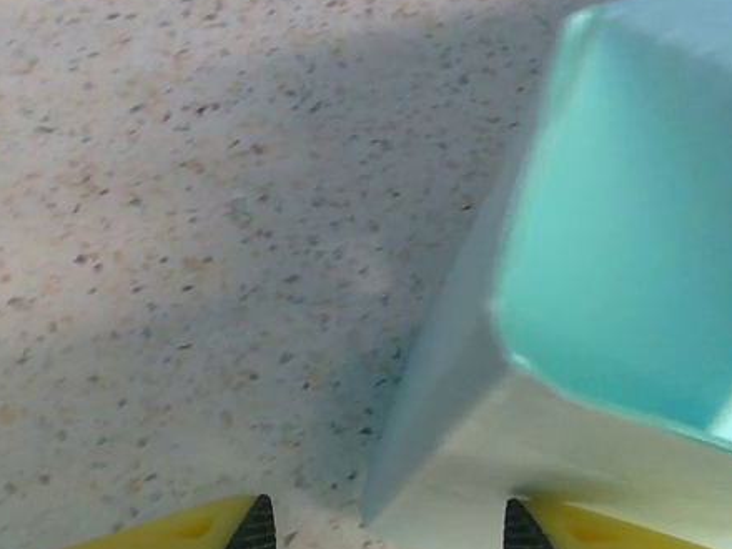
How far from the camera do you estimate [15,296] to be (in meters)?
0.15

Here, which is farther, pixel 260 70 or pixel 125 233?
pixel 260 70

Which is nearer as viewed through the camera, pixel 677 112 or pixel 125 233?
pixel 677 112

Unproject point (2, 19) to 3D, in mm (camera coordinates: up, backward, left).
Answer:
(69, -178, 98)

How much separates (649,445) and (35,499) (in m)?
0.13

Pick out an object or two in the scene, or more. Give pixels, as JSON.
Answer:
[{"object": "box", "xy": [651, 278]}]

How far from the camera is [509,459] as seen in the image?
0.08 meters

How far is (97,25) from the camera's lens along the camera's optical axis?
0.600 feet

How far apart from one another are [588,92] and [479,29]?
14.8cm

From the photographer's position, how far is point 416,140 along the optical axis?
0.625ft

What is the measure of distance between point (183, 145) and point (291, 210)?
0.111ft

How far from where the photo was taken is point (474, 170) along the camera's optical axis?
19.1 cm

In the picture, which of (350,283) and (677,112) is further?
(350,283)

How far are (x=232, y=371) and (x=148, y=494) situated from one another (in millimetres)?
33

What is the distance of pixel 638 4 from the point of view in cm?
7.5

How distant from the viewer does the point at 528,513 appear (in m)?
0.08

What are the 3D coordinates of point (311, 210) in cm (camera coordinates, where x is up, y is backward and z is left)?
(1.7, -17.6, 1.4)

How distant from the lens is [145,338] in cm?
15.5
